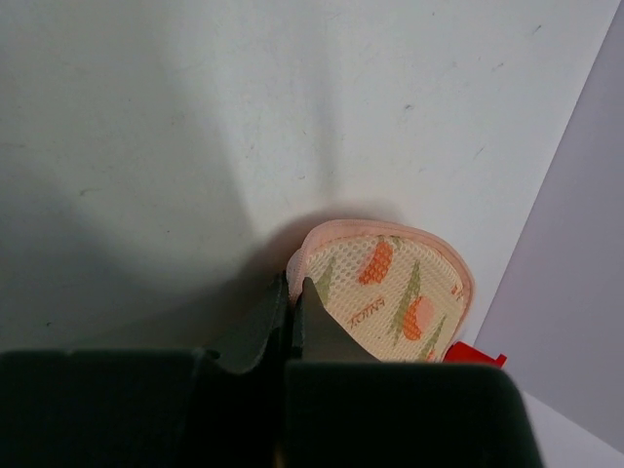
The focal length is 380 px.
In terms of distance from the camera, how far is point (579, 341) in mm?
707

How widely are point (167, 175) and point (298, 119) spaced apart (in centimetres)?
4.8

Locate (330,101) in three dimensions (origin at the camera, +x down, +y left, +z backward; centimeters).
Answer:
(-4.6, -0.7, -13.1)

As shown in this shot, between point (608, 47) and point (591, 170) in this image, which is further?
point (591, 170)

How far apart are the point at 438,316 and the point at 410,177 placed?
0.078 m

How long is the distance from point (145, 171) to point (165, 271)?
32mm

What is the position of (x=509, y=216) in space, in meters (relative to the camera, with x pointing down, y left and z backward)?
(-0.026, -0.261, -0.497)

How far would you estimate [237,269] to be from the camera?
135 mm

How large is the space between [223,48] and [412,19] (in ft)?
0.289

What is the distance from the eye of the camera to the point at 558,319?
710 mm

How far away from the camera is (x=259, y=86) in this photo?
10.7cm

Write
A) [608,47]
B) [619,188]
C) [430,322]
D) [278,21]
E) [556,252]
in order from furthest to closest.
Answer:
1. [556,252]
2. [619,188]
3. [608,47]
4. [430,322]
5. [278,21]

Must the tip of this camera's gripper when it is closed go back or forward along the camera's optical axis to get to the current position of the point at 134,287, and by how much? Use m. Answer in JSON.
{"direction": "back", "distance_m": 0.044}

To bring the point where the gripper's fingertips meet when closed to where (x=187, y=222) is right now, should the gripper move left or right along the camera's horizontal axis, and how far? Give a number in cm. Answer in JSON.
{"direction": "left", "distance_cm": 2.9}

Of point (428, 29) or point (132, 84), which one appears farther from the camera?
point (428, 29)

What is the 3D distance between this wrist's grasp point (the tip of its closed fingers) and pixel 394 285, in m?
0.061

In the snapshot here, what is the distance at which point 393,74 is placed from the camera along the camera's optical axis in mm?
152

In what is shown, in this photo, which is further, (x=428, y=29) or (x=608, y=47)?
(x=608, y=47)

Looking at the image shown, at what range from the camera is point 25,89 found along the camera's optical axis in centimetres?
6.8

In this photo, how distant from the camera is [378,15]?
0.130 meters

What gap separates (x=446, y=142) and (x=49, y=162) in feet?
0.666

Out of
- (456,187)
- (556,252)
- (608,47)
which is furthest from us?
(556,252)

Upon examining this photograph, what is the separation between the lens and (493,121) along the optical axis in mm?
273

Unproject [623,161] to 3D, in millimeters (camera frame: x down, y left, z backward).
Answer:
(-99, -413, -498)

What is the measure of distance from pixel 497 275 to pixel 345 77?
639 millimetres

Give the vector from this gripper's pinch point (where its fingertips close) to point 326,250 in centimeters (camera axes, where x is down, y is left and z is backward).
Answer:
(-1.2, -1.2, -0.9)

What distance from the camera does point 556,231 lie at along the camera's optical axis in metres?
0.616
